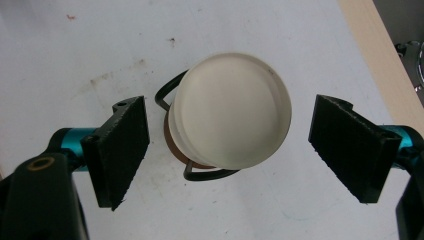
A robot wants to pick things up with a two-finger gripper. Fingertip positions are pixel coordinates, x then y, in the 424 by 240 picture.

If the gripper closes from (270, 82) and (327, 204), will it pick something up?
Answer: No

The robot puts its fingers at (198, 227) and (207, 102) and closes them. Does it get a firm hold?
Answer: No

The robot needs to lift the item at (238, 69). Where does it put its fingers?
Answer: [[192, 58], [261, 171]]

